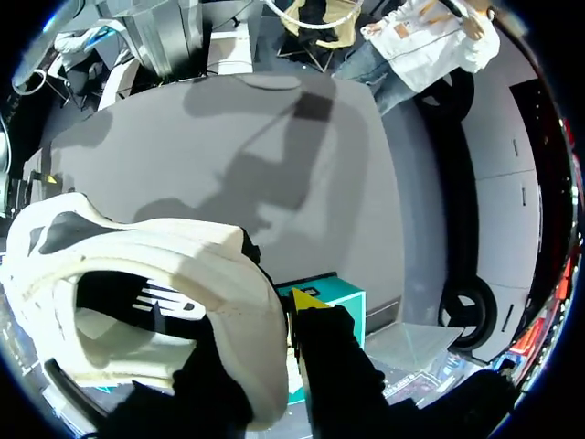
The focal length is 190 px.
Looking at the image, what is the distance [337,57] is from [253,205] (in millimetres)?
1924

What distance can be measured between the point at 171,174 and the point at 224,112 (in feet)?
0.692

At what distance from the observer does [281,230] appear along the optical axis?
0.469 meters

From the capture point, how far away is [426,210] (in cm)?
163.1

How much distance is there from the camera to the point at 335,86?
52.3 cm

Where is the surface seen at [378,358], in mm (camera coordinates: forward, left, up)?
(359, -238, -357)

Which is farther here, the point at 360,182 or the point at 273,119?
the point at 360,182

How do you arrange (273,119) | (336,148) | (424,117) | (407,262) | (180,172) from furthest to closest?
(424,117)
(407,262)
(336,148)
(273,119)
(180,172)

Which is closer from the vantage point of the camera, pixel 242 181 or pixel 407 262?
pixel 242 181

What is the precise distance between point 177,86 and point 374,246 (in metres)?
0.764

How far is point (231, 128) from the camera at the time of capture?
44.6 cm

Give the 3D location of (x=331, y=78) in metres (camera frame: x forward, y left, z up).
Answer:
(0.521, -0.154, 0.481)

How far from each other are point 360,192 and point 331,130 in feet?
0.655

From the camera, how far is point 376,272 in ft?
1.751

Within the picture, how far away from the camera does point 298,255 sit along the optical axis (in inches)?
18.78

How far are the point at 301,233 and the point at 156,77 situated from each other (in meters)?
0.963

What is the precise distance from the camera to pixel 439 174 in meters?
1.717

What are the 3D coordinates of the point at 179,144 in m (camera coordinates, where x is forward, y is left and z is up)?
(0.414, 0.272, 0.191)

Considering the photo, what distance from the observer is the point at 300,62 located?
4.312ft

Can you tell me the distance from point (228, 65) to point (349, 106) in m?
0.590

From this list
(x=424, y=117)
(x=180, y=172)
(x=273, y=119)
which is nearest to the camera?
(x=180, y=172)

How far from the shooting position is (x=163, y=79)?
591 millimetres
